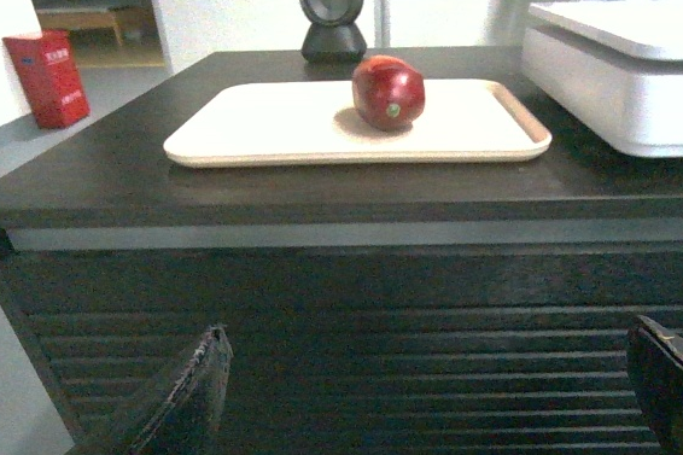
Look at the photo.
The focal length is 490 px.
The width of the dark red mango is 6 centimeters.
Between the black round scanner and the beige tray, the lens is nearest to the beige tray.
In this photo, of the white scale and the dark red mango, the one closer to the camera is the white scale.
